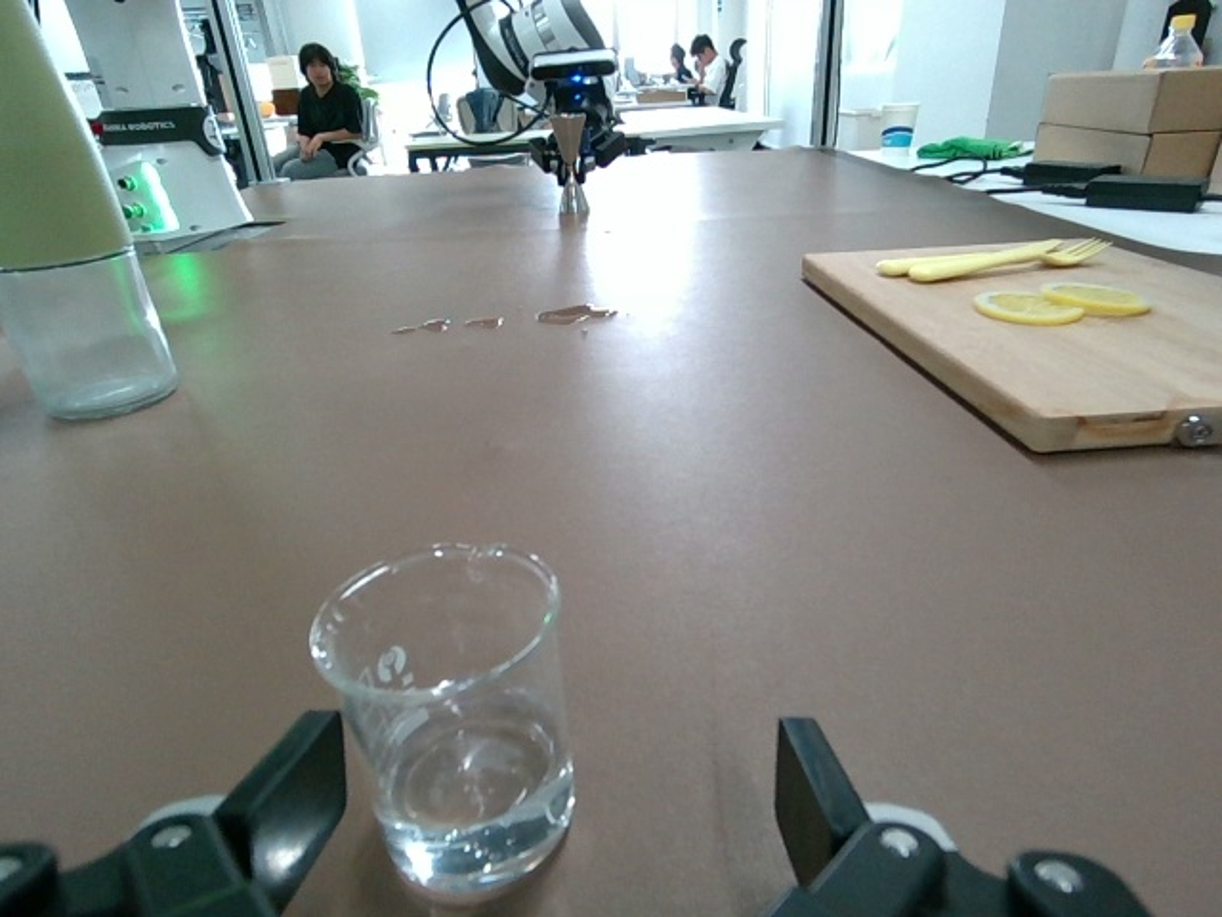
<question>If the two were slid sideways, each keeping its distance from the camera, until they overlapped in the picture, which of the cup or the jigger would be partly hidden?</question>
<answer>the jigger</answer>
<question>If the wooden cutting board seen at x=1093, y=383 were pushed to the left in the image, would it end up nearer the photo's centre?</question>
<answer>yes</answer>
